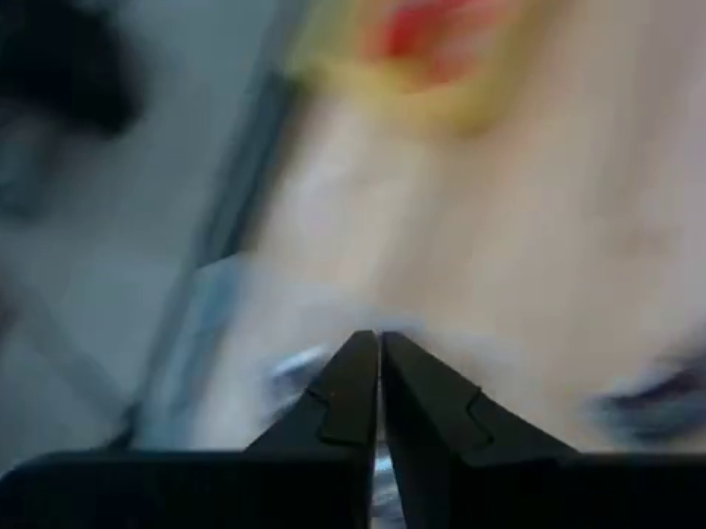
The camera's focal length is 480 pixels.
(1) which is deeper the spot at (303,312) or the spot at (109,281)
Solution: The spot at (109,281)
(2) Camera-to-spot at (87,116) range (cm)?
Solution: Roughly 212.6 cm
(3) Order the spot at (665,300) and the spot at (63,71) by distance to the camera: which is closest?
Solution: The spot at (665,300)
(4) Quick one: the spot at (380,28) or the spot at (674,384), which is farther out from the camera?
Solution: The spot at (380,28)
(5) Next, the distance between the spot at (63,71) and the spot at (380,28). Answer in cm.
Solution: Roughly 215.0 cm
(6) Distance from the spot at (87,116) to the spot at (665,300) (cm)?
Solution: Roughly 243.8 cm
